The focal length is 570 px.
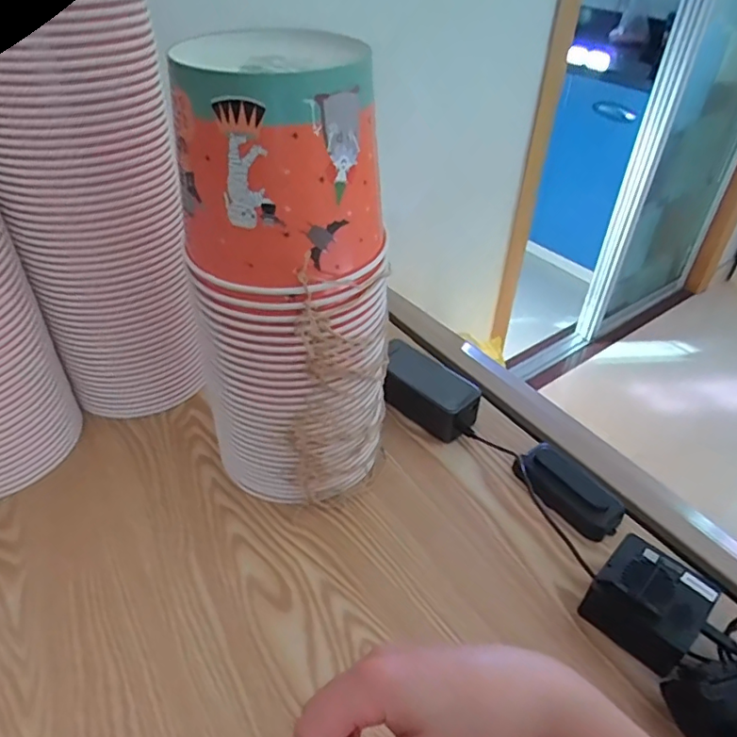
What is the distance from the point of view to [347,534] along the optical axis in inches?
20.51

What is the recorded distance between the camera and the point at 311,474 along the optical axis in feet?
1.651

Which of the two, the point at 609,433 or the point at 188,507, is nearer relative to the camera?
the point at 188,507

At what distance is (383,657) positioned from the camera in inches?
10.99

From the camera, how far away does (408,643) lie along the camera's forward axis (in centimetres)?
44.8

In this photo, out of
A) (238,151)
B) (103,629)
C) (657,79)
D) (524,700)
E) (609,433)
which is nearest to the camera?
(524,700)

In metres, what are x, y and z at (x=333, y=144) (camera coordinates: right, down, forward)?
(-0.022, -0.139, 0.354)

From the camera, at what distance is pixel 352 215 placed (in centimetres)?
38.6

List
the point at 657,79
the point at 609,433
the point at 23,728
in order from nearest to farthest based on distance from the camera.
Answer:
1. the point at 23,728
2. the point at 657,79
3. the point at 609,433

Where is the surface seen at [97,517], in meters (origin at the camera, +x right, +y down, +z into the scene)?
(-0.252, 0.139, 0.529)

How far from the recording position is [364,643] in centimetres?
44.7

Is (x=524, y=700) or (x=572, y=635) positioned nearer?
(x=524, y=700)

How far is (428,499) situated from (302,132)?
35.6 cm

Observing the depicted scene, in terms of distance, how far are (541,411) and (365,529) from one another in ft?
0.860

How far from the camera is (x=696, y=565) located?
0.522 m

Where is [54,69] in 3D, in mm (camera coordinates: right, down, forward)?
(-250, -238, 452)

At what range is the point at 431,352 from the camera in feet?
2.406

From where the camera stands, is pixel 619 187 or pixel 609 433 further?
pixel 609 433

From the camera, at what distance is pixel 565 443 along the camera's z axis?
0.628m

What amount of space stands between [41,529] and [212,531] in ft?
0.508

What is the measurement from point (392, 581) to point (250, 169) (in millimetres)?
347

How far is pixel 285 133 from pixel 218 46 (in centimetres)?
9.5

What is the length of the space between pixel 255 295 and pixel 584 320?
5.812 feet
